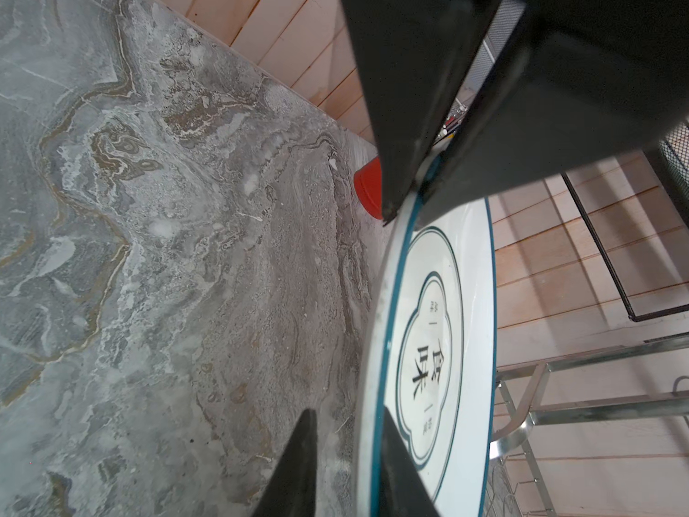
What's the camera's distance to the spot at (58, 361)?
18 cm

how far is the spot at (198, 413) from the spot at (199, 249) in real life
12 cm

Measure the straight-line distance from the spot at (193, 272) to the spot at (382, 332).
23 cm

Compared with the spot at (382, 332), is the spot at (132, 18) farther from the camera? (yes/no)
yes

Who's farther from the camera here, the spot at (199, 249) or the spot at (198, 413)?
the spot at (199, 249)

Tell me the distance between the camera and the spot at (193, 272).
26 cm

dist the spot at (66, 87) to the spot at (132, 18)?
12 cm

